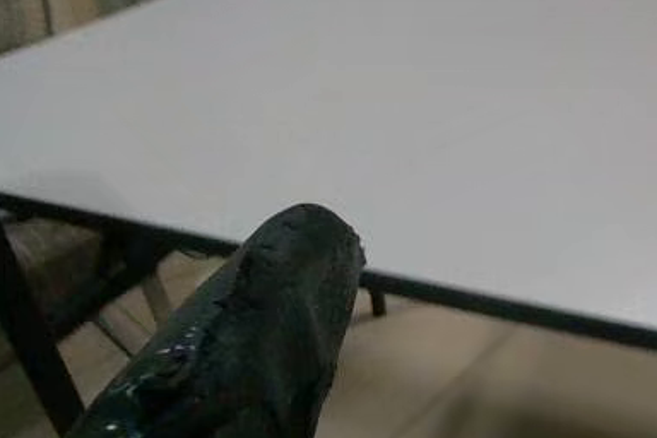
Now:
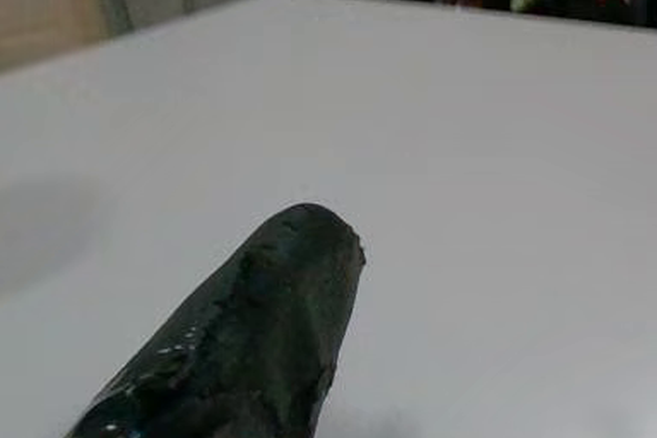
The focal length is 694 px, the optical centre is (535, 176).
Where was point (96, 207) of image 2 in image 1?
[248, 109]
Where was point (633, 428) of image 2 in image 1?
out of view
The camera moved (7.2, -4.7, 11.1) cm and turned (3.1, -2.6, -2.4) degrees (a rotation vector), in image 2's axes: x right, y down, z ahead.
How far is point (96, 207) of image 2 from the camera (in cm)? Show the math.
Same point in image 1: (248, 109)
Lens distortion: small
With the camera's turn undone = (248, 109) rotated by (-3.1, 2.6, 2.4) degrees = (288, 137)
Parallax in x = 288 - 96 = 192 px
Pixels from centre = 288 - 535 = -247 px
Depth = (focal length * move right - pixels from centre * move ahead) / parallax = (694 * 7.2 - (-247) * 11.1) / 192 = (4996.8 - (-2741.7)) / 192 = 7738.5 / 192 = 40.3 cm
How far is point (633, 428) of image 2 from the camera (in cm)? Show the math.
Same point in image 1: out of view, so can't triangulate
Depth by eye ≈ 25.8 cm
